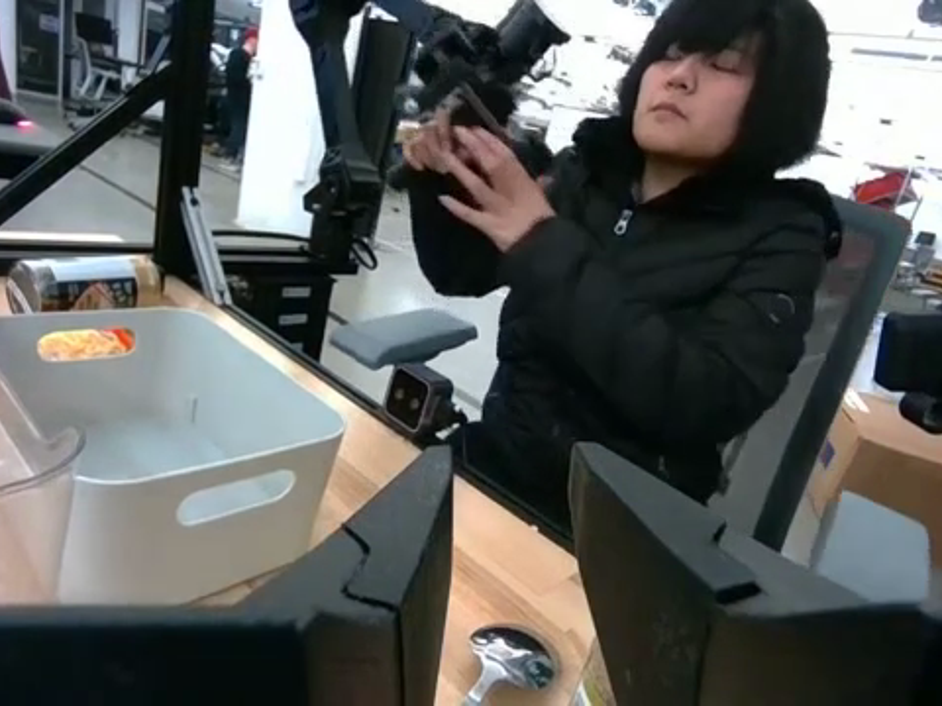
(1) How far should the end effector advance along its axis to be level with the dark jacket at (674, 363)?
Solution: 38.3cm more.
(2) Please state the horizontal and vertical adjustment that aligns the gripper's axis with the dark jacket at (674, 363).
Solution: The gripper should go 16.4cm right and 12.2cm down.
